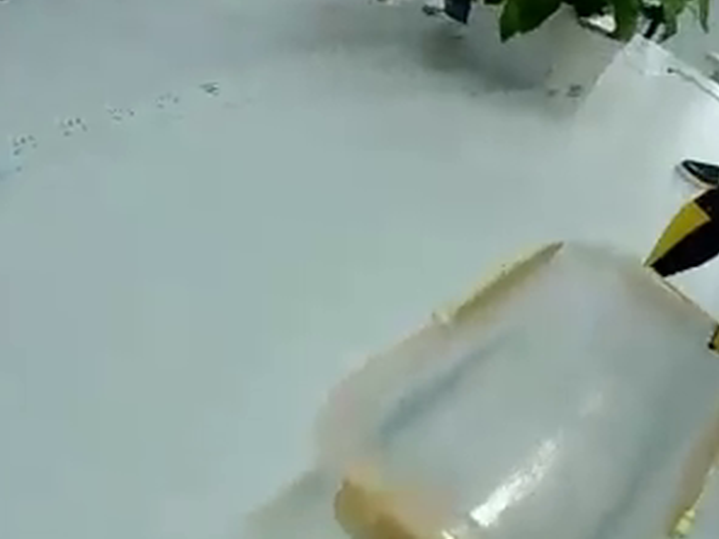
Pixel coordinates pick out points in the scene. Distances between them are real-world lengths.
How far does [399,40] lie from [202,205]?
444 mm

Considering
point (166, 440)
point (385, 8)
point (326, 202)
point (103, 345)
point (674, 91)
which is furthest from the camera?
point (674, 91)

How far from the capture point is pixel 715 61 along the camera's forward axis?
2499 millimetres

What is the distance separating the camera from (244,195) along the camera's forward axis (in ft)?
1.068

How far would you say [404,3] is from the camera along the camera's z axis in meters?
0.775

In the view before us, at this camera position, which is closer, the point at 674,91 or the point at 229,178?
the point at 229,178

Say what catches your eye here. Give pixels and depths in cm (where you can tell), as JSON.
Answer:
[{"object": "clear plastic container", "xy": [518, 452]}, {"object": "round white table", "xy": [93, 355], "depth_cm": 21.9}]

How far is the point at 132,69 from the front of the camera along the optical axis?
44.6 centimetres

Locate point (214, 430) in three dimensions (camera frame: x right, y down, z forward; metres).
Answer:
(-0.064, 0.065, 0.205)

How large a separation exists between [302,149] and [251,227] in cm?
10.1

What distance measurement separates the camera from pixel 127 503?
0.173 m

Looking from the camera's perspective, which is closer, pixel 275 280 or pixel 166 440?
pixel 166 440

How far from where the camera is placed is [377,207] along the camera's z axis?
0.341m

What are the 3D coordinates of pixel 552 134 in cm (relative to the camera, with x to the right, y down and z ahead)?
(19.9, -14.8, 51.1)

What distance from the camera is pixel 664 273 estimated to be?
0.756 ft

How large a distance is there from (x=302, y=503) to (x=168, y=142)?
27.8 centimetres

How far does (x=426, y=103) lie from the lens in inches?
19.42

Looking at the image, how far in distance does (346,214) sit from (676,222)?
197 mm
